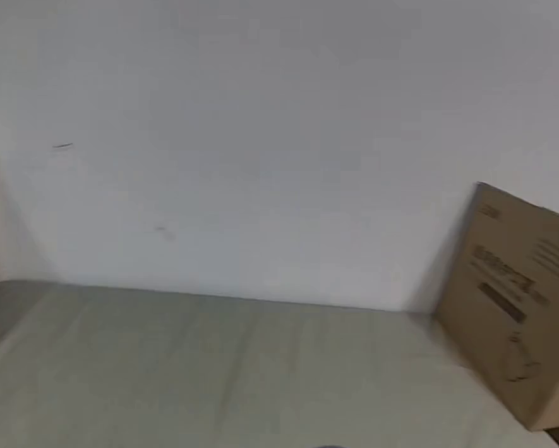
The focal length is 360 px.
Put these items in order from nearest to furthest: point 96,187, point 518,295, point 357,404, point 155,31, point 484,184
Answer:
point 357,404
point 518,295
point 155,31
point 96,187
point 484,184

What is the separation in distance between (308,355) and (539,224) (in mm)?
686

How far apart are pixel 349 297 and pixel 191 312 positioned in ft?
1.660

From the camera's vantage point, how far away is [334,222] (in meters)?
1.056

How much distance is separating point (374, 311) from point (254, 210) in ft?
1.643

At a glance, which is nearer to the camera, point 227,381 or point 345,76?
point 227,381

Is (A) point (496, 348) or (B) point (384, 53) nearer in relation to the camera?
(A) point (496, 348)

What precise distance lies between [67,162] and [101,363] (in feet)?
1.883

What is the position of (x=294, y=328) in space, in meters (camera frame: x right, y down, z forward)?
(0.035, 0.276, 0.934)

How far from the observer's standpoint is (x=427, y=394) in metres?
0.716

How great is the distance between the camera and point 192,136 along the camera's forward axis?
959 millimetres

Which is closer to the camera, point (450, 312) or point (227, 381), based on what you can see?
point (227, 381)

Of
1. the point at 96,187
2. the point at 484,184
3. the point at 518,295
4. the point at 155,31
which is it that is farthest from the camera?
the point at 484,184

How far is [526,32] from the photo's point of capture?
901 mm

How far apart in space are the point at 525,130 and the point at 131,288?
1.350 meters

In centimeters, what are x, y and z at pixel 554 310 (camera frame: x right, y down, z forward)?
(63.1, 17.2, 64.4)

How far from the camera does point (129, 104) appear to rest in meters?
0.916

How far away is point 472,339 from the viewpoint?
917 mm

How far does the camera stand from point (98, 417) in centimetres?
53.5

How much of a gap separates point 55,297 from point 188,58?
72.4 cm

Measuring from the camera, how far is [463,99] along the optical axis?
971 millimetres

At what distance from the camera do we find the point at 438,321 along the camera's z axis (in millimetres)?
1121

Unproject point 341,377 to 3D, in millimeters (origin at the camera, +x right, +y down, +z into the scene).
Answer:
(133, 344, 748)
